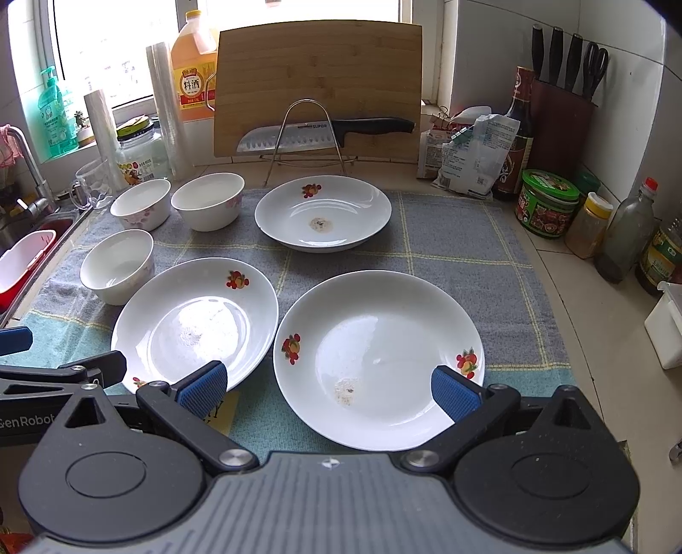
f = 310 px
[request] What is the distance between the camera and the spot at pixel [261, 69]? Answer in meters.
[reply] approx. 0.426 m
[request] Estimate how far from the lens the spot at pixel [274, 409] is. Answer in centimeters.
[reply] approx. 25.0 cm
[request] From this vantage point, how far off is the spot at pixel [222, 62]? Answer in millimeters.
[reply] approx. 422 mm
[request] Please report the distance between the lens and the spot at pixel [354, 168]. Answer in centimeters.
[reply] approx. 55.7 cm
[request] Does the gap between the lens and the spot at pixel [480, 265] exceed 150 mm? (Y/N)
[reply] Y
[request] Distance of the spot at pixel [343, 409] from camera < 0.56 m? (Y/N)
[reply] Y
